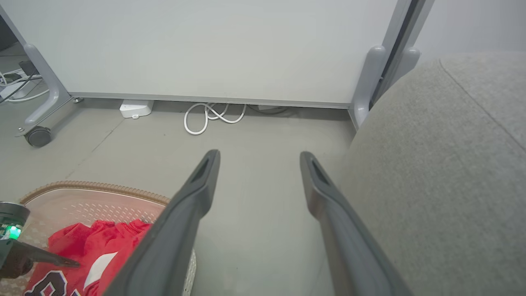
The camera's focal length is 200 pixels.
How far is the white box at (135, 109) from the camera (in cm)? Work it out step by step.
Physical size ≈ 10.3 cm
Opposite edges: (119, 108), (151, 110)
Size in pixels = sqrt((151 - 119)^2 + (110 - 108)^2) = 32 px
Distance = focal length * physical size / size in pixels = 200 * 10.3 / 32 = 64.4 cm
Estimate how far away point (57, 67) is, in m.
0.595
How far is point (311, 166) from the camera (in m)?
0.091
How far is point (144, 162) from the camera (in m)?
0.550
